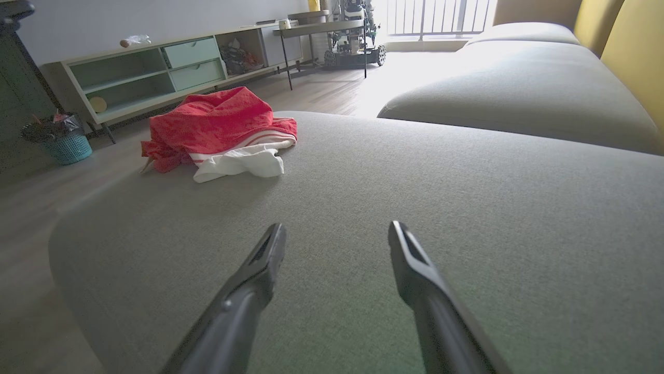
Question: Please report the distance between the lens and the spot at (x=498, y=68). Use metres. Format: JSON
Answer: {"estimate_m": 0.756}

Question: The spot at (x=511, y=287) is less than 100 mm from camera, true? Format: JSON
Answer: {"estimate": false}

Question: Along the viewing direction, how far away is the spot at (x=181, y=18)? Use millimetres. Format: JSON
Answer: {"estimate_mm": 2107}

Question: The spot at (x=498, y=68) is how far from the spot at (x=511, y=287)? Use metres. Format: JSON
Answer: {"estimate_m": 0.811}

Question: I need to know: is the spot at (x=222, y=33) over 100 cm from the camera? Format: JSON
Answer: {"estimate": true}

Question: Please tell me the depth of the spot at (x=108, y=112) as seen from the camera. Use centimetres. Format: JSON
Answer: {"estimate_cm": 179.4}

